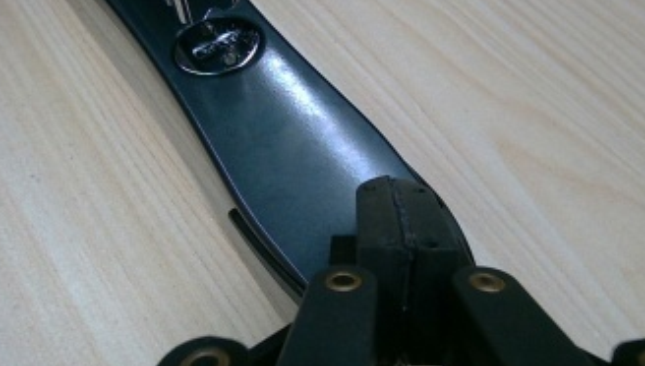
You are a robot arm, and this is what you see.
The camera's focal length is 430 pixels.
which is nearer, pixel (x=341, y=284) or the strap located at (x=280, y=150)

Pixel (x=341, y=284)

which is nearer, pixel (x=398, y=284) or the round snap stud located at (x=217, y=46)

Pixel (x=398, y=284)

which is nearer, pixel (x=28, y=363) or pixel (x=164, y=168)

Pixel (x=28, y=363)

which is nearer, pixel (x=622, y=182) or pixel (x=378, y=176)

Pixel (x=378, y=176)

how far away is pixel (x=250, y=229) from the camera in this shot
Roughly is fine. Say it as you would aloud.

One hundred seventeen millimetres

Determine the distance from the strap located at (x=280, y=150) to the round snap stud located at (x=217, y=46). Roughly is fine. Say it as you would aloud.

Forty-two millimetres

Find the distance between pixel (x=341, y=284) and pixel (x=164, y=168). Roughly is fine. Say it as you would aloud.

Eighty-four millimetres

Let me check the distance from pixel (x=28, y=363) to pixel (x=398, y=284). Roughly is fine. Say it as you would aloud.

Ninety-six millimetres

